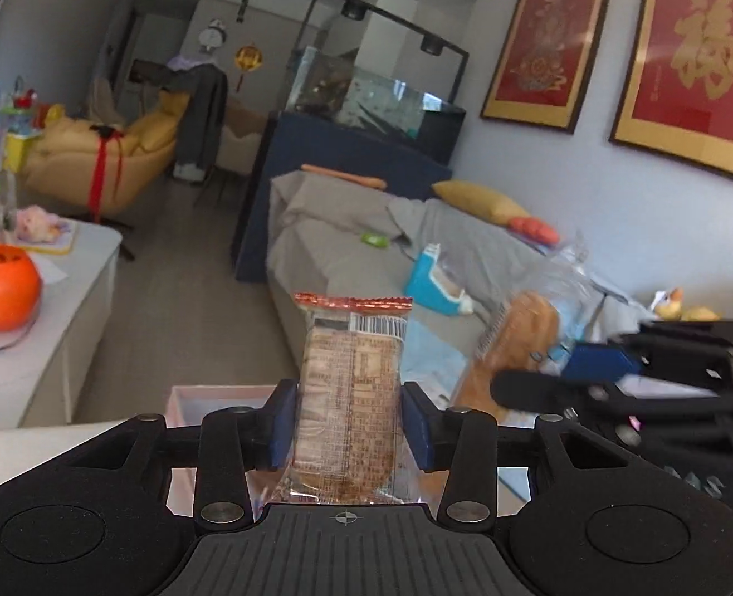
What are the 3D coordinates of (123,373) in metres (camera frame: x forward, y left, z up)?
(1.099, 0.734, -0.233)

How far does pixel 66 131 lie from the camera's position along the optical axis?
132.1cm

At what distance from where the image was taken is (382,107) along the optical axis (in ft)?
6.823

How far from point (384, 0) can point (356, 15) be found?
1467 mm

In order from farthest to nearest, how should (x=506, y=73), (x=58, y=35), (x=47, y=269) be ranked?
(x=58, y=35), (x=506, y=73), (x=47, y=269)

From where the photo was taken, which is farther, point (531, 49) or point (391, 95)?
point (391, 95)

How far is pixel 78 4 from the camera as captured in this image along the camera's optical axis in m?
2.579

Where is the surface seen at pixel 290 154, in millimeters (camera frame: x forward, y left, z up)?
(1862, 353, 678)

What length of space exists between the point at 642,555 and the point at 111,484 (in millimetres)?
89

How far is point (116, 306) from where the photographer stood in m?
1.411

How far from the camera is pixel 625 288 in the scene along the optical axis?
122.7 cm

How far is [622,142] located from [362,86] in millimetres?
1326

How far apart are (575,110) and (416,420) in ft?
5.964

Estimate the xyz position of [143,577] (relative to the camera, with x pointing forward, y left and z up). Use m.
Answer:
(0.041, 0.030, -0.039)

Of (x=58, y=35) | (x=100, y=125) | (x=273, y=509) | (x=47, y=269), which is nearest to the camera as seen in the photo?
(x=273, y=509)

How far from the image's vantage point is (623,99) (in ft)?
4.095

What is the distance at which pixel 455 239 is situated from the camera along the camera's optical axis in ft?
5.639

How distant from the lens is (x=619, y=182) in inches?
50.68

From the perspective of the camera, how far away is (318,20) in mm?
4335

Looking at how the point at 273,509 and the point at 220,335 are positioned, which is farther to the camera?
the point at 220,335

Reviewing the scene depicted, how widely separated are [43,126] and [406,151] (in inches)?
132.76

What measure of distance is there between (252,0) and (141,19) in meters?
1.764

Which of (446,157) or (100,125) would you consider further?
(446,157)
